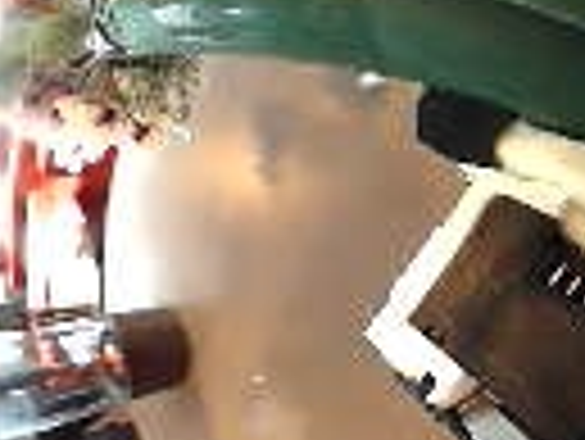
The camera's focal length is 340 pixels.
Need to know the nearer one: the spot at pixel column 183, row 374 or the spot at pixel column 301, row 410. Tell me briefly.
The spot at pixel column 301, row 410 is closer to the camera.

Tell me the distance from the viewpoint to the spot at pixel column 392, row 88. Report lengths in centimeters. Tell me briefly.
Somewhere near 25.5 cm.

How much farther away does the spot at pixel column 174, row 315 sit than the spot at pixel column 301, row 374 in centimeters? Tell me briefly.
That's about 13.0 cm.

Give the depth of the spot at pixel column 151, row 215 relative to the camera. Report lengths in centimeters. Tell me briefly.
Maybe 46.8 cm.

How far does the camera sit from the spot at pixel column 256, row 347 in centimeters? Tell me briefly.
32.8 cm or so.

